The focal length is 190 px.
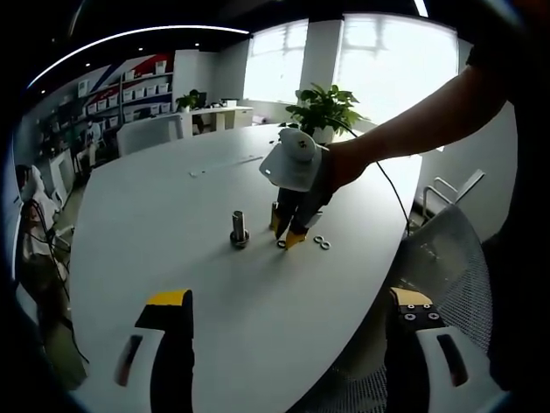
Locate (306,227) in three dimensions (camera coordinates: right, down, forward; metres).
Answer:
(0.049, 0.032, 0.283)

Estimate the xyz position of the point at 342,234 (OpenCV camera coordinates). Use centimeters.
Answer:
(14.3, 6.0, 37.3)

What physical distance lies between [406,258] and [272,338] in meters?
0.321

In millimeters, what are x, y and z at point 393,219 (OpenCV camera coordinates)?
(327, 33, 438)

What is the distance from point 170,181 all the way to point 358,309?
592 mm

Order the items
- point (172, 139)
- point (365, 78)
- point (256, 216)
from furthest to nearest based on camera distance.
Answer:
point (365, 78) → point (172, 139) → point (256, 216)

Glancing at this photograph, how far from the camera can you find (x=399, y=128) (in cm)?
21.4

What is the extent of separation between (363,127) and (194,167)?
8.399 feet

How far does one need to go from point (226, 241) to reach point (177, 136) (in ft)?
3.204

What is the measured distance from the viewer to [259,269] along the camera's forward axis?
0.289 meters

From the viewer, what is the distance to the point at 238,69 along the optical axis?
3718mm

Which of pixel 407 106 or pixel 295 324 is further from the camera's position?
pixel 407 106

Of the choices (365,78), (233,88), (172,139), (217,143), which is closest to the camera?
(217,143)

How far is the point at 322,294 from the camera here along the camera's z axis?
0.253 m

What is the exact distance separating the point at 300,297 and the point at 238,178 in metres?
0.403

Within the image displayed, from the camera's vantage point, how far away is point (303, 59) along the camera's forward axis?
250.0 cm

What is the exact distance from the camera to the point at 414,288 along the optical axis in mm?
249

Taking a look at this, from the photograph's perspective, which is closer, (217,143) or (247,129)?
(217,143)

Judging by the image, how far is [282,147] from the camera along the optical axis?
0.207 metres

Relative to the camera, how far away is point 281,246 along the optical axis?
336 millimetres

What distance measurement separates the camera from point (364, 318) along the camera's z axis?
215 millimetres

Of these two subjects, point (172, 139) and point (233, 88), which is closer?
point (172, 139)

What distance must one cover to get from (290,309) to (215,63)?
625.5cm
